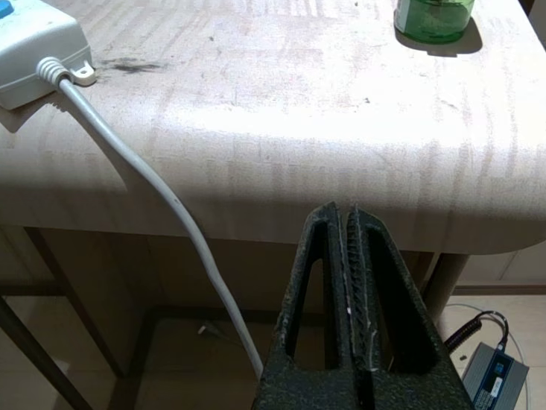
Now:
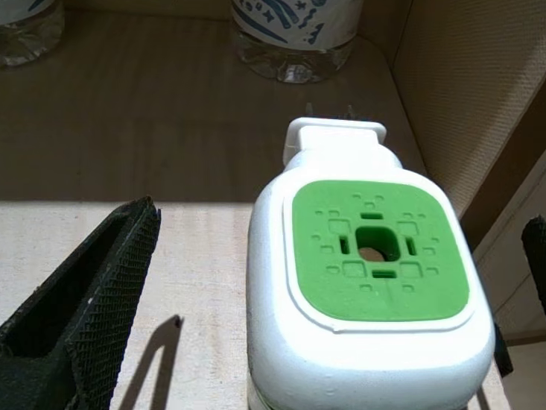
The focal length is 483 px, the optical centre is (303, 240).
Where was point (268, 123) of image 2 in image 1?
out of view
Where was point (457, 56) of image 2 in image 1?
out of view
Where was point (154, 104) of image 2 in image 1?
out of view
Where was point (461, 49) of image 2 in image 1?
out of view
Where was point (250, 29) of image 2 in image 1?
out of view
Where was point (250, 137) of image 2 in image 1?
out of view
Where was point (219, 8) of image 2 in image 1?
out of view
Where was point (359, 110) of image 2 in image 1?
out of view
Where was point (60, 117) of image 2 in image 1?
out of view
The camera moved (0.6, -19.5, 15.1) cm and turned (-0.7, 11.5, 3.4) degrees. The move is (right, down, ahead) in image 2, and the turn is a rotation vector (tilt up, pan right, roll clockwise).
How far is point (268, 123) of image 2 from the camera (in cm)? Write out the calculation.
In image 1: out of view, so can't triangulate
Depth by eye ≈ 24.3 cm
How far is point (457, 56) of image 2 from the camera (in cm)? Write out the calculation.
In image 1: out of view, so can't triangulate
Depth by eye ≈ 20.6 cm
